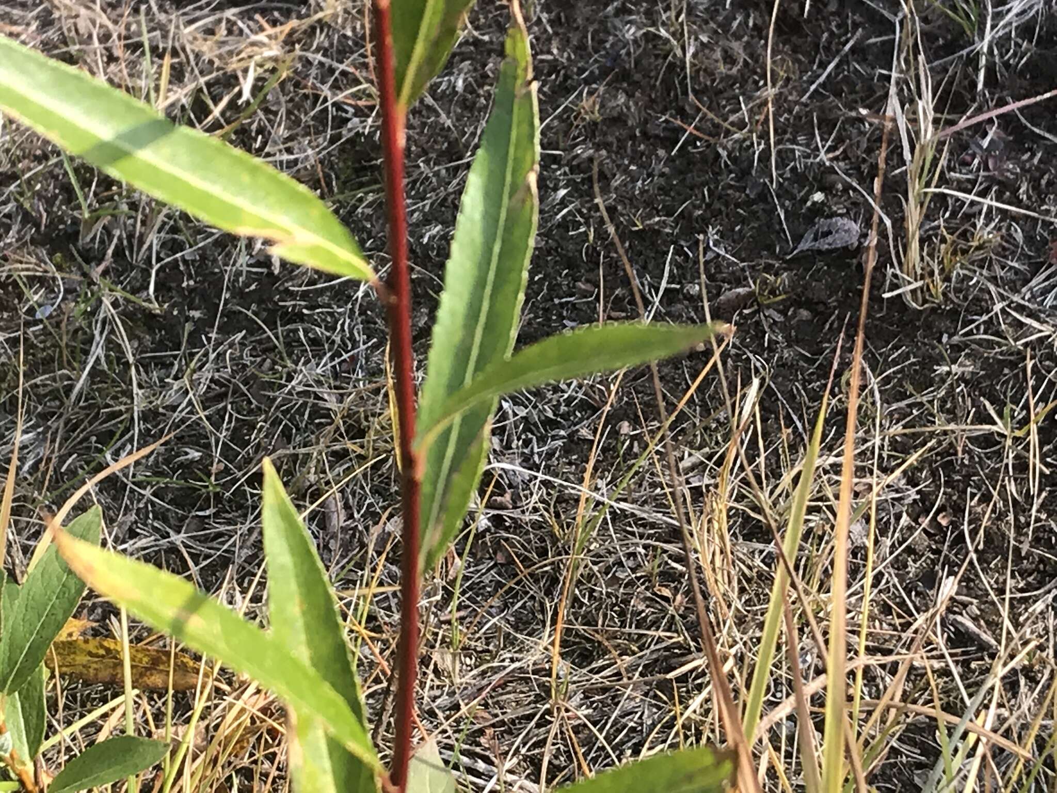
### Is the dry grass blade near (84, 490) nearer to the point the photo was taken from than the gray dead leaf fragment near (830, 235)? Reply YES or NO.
YES

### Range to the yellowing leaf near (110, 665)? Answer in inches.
10

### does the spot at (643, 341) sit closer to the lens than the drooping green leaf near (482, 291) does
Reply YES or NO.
YES

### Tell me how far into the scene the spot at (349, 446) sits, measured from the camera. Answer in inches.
12

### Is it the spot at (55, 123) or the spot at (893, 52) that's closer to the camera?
spot at (55, 123)

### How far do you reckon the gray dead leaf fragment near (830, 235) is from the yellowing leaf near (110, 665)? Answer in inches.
9

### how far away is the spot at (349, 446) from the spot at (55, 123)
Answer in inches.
7

